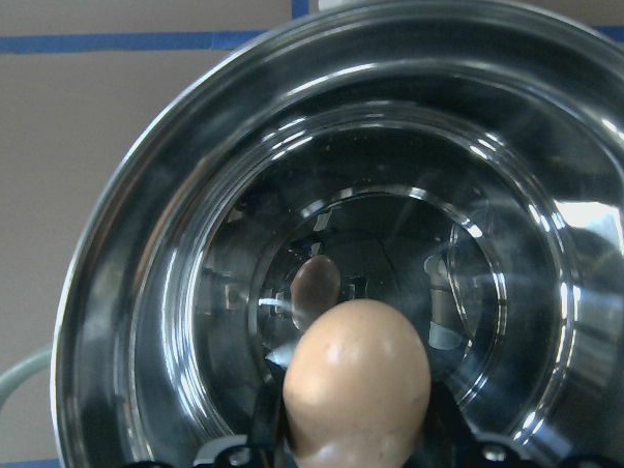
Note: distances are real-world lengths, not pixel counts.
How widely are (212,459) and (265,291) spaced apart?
0.438 feet

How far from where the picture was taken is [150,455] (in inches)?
6.69

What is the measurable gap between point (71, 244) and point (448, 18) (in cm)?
22.6

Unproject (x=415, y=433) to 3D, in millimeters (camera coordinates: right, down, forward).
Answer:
(31, 59, 141)

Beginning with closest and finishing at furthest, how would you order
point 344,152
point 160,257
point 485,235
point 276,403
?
point 276,403, point 160,257, point 344,152, point 485,235

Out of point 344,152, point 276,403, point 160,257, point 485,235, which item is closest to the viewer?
point 276,403

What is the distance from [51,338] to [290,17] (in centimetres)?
22.7

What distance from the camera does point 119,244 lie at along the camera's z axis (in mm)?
148

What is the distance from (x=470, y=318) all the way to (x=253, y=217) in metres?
0.128

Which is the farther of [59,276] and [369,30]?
[59,276]

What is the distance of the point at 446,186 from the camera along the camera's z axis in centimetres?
24.4

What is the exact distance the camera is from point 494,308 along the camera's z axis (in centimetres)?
25.6

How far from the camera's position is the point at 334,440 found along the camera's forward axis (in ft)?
0.445

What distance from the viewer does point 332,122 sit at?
213mm

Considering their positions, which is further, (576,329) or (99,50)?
(99,50)

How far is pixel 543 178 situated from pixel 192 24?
201mm

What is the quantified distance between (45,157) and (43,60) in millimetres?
53

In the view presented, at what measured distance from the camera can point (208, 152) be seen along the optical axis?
0.527 feet

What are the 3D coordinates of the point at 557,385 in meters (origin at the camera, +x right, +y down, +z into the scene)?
(0.122, 0.076, 0.237)

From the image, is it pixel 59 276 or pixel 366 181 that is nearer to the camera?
pixel 366 181

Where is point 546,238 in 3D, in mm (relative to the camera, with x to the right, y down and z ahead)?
(116, 2, 235)

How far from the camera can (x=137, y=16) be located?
264mm

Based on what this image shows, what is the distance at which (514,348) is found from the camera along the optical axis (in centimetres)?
25.1
